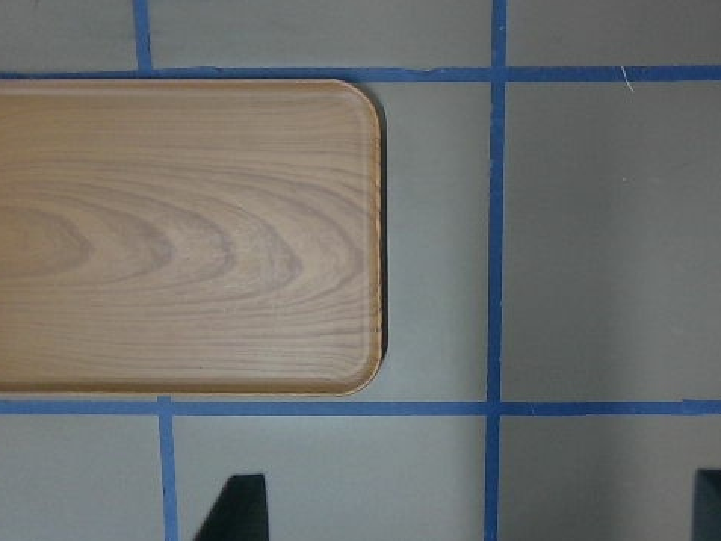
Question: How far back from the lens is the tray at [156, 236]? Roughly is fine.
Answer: 49 cm.

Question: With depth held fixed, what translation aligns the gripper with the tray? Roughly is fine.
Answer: 20 cm to the left; 2 cm up.

